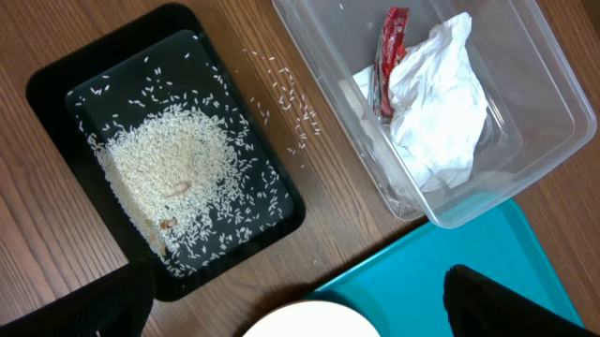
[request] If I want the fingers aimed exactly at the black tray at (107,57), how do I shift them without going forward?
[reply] 0.214 m left / 0.038 m up
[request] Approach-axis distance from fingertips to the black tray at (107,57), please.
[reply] 0.280 m
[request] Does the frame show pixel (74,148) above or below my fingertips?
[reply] above
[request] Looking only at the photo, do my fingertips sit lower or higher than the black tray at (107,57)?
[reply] lower
